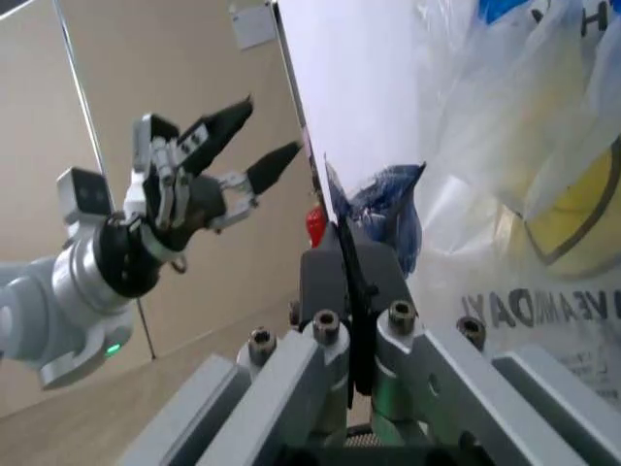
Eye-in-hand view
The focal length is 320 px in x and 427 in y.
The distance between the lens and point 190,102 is 2.139 m.
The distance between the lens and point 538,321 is 0.251 m.
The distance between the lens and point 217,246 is 2.230 m.
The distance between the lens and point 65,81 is 2.032 m.
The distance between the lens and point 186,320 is 2.196 m.
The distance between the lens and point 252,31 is 2.215 m.
